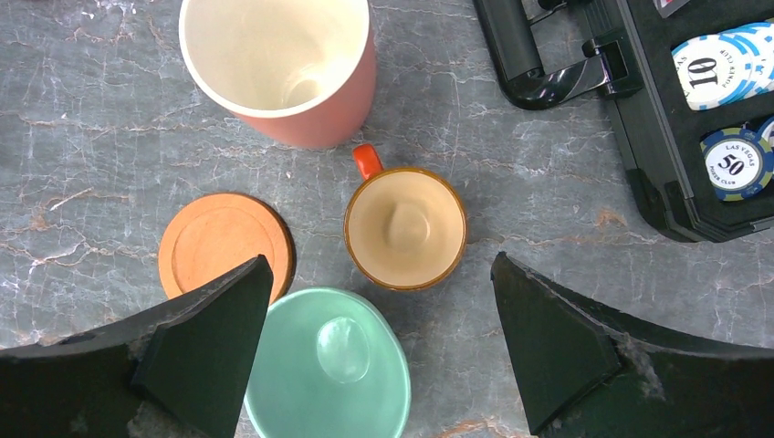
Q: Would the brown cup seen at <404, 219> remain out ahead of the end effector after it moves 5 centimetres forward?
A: Yes.
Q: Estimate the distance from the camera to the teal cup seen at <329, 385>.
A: 25 centimetres.
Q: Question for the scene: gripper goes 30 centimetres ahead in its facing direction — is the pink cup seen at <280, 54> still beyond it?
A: No.
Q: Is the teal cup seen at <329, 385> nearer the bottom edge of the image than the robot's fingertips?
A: Yes.
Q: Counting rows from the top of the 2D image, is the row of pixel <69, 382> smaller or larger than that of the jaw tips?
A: Larger.
